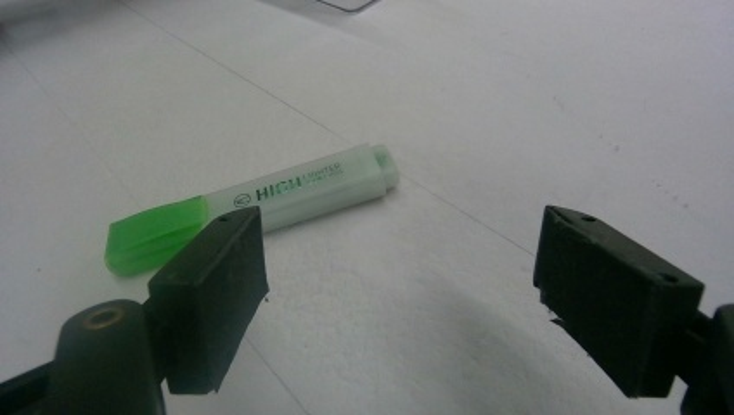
- additional distance the spot at [199, 33] beyond the spot at [309, 132]: 82 millimeters
- the spot at [78, 229] camera depth: 173 millimeters
- point-to-point distance the spot at [156, 56]–the spot at [421, 350]: 267 millimeters
- camera-to-spot at [156, 56] distance: 265 millimeters
- depth reading for the spot at [314, 184]: 155 millimeters
